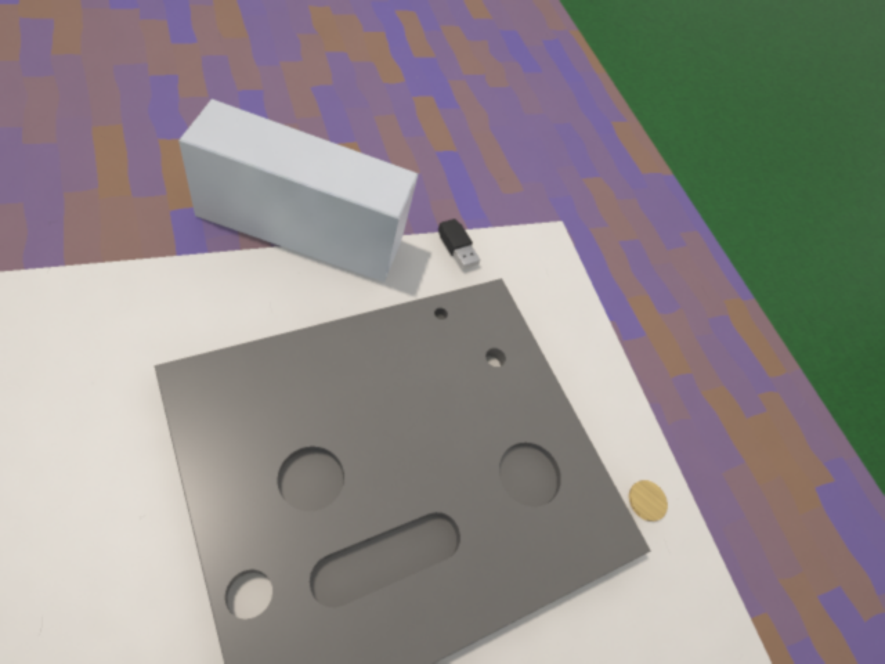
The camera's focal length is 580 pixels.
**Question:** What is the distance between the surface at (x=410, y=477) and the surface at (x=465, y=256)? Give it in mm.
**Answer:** 138

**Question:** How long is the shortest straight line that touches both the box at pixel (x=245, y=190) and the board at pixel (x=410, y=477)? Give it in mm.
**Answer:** 20

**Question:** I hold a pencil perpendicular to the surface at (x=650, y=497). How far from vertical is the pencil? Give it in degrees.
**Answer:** 0

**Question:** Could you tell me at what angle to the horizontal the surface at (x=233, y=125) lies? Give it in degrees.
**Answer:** 0

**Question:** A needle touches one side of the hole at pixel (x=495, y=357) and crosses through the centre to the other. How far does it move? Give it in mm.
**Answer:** 11

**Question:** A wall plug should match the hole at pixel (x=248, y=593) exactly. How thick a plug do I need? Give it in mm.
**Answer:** 18

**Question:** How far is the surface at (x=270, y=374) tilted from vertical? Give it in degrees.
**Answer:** 90

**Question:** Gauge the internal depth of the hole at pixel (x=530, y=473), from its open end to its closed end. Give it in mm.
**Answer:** 5

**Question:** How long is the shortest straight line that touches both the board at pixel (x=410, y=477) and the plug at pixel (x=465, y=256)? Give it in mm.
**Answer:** 16

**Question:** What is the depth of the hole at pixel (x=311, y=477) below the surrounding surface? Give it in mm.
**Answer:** 7

